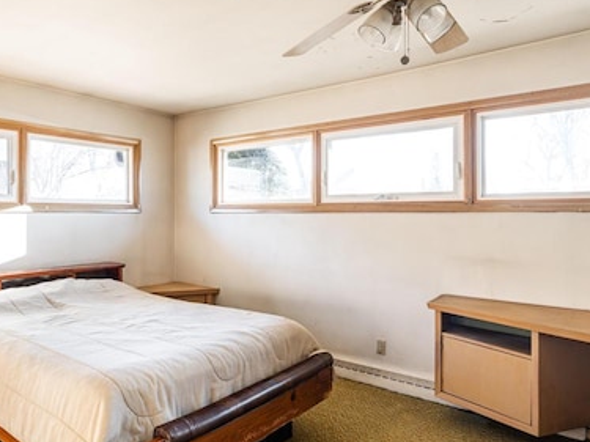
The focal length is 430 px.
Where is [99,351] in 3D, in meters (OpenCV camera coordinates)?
(-0.97, 0.64, 2.01)

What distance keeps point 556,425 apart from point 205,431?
1.96m

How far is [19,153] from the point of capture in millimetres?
3233

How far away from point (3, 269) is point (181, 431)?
7.76ft

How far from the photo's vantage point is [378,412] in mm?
3097

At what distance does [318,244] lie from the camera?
151 inches

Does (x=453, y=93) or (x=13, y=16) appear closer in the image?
(x=13, y=16)

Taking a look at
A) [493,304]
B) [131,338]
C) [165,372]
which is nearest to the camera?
[165,372]

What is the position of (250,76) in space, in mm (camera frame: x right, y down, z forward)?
(-375, -1161, 3442)

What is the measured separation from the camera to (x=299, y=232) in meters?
3.92

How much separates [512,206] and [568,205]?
0.28 meters

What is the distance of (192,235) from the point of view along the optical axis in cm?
455

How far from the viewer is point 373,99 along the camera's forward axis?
359cm

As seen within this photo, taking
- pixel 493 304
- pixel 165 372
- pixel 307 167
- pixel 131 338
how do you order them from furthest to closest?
pixel 307 167 > pixel 493 304 > pixel 131 338 > pixel 165 372

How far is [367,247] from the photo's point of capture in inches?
142

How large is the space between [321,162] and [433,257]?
1.17m

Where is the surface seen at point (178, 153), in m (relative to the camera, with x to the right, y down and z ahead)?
(-1.32, -0.76, 4.66)

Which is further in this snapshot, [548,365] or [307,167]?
[307,167]

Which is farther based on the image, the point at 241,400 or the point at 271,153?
the point at 271,153

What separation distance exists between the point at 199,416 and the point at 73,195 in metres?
2.69

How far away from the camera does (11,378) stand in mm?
1896

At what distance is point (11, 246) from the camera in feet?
10.4

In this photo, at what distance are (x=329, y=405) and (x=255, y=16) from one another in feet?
8.49
